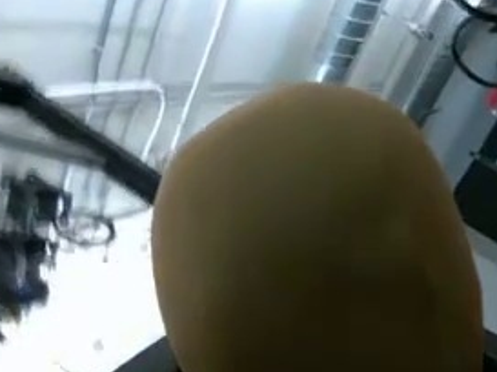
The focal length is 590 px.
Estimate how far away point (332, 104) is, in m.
0.080
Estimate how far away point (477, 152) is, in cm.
488.2
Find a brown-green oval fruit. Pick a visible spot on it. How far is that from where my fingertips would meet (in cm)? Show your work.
Where the fingertips would meet: at (324, 346), depth ~ 10.9 cm
Brown-green oval fruit: at (317, 294), depth ~ 7.6 cm
Forward = object depth - fingertip depth = 7.6 - 10.9 = -3.3 cm
Right of the fingertips ~ -0.4 cm
Down from the fingertips ~ -1.2 cm
Distance = sqrt(forward**2 + right**2 + down**2) = sqrt((-3.3)**2 + (-0.4)**2 + (-1.2)**2) = 3.5 cm
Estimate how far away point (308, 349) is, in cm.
7.8
